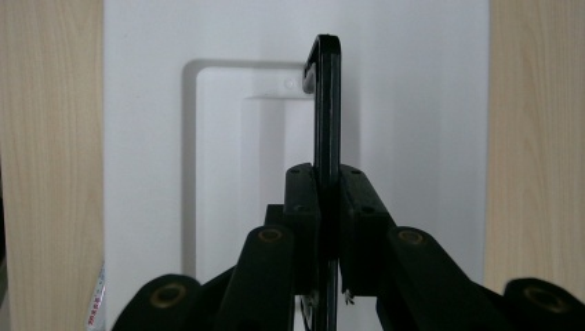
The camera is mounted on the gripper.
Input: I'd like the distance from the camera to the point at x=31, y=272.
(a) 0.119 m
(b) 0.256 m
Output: (b) 0.256 m
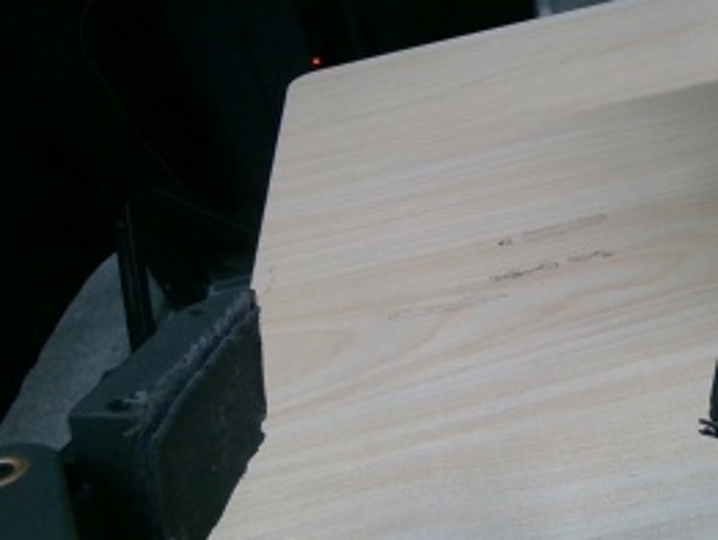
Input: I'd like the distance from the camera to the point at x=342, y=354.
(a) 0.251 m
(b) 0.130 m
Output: (a) 0.251 m
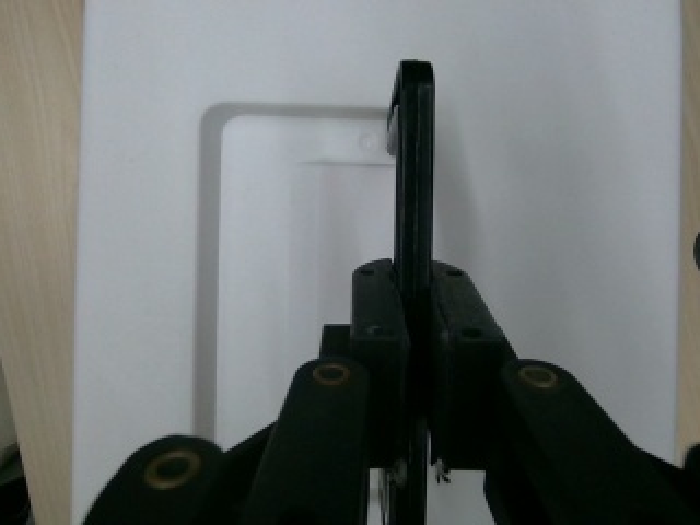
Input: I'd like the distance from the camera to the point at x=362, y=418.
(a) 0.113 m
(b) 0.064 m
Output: (b) 0.064 m
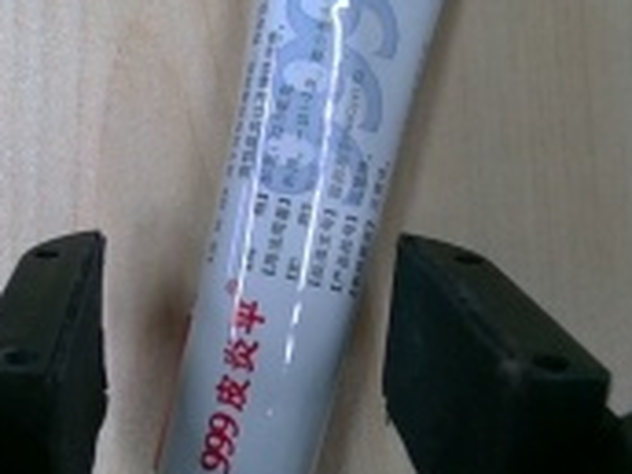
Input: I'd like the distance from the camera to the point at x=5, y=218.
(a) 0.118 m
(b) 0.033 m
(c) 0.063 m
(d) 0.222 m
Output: (a) 0.118 m
